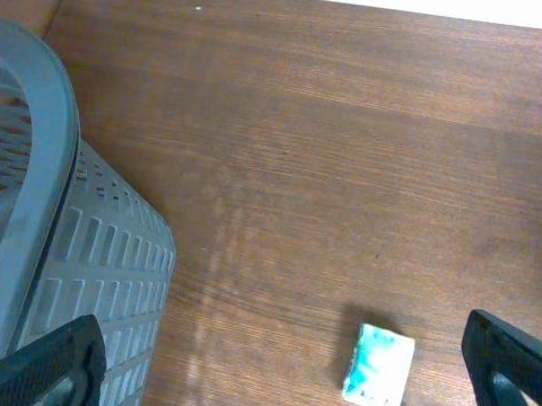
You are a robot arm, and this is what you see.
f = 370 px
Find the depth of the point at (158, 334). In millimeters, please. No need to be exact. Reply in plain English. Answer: Roughly 408 mm.
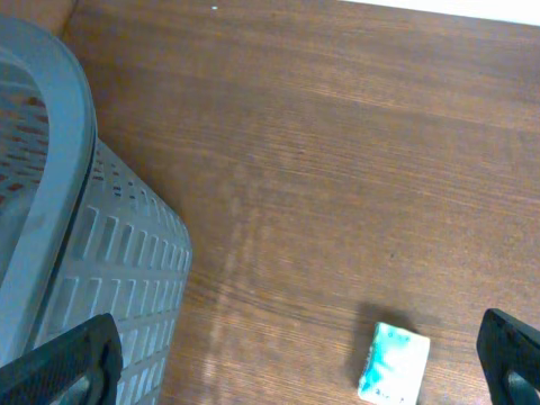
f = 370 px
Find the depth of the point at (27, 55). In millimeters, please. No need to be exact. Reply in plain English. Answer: Roughly 178 mm.
